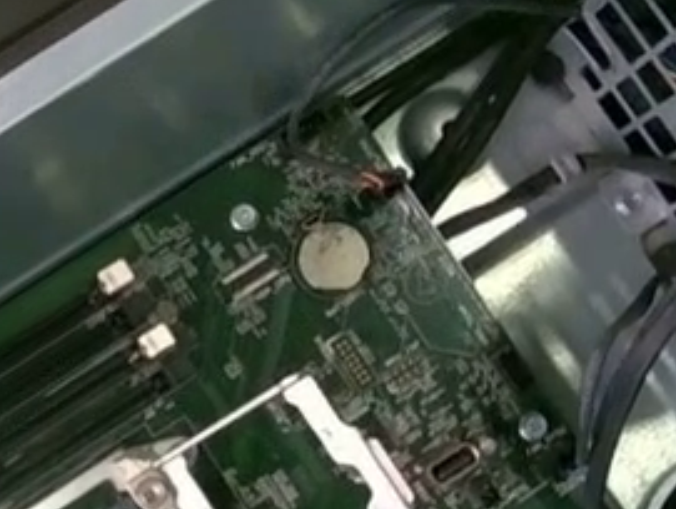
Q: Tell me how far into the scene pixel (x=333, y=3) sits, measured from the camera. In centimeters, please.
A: 19.7 centimeters
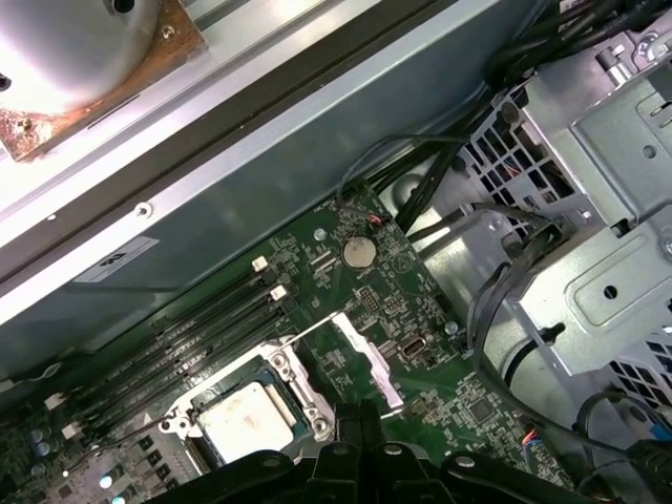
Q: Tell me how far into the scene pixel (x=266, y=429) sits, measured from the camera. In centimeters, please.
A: 24.9 centimeters
